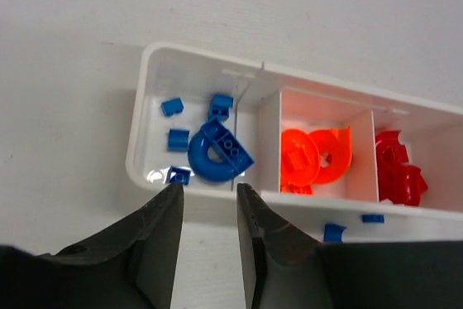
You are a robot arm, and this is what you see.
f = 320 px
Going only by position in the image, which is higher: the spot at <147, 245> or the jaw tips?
the jaw tips
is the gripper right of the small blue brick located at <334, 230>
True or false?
false
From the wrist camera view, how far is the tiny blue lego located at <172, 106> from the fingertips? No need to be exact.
128 millimetres
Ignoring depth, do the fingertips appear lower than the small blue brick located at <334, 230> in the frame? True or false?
false
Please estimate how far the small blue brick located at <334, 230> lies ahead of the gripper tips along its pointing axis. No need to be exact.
42 millimetres
